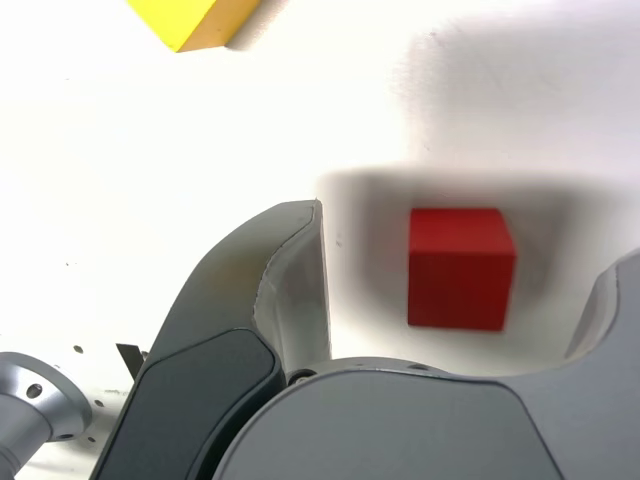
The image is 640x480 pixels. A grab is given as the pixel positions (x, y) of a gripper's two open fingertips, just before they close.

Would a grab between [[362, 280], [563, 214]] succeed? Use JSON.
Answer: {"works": true}

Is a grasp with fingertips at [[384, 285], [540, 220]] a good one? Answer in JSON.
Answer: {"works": true}

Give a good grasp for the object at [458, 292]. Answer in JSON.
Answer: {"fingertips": [[384, 252], [526, 256]]}

